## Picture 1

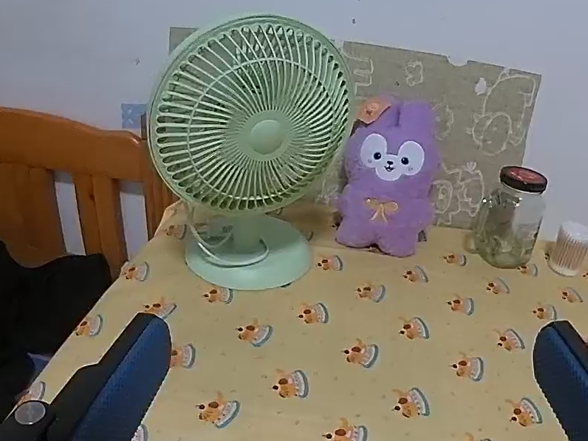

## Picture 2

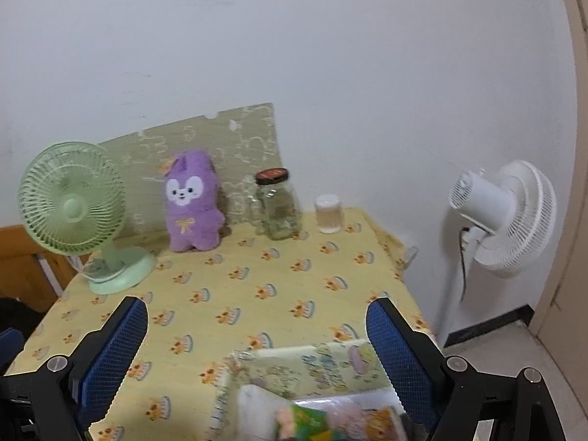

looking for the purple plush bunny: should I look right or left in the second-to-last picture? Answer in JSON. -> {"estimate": "right"}
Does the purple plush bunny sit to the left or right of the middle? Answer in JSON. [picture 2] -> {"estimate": "left"}
